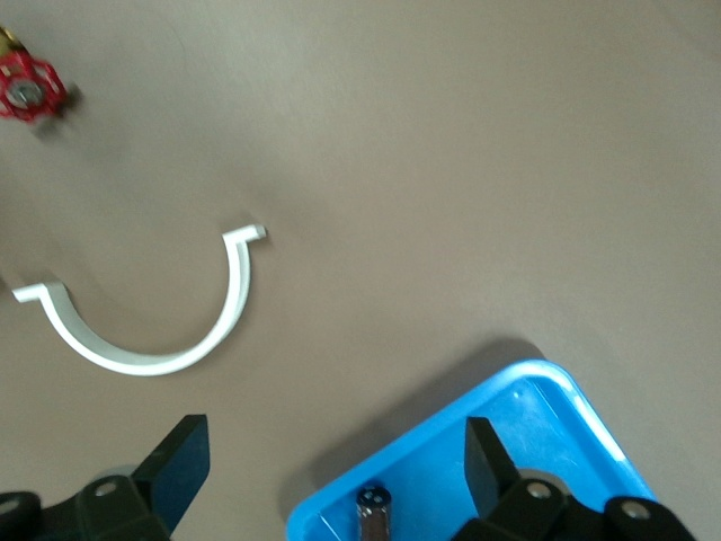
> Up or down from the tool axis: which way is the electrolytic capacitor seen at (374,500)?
It's down.
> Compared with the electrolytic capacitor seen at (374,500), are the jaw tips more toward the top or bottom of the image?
The jaw tips are nearer the top of the image than the electrolytic capacitor seen at (374,500).
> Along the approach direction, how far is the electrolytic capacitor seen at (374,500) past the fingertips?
Around 175 mm to go.
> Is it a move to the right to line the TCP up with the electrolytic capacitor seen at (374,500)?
yes
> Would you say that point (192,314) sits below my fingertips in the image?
No.
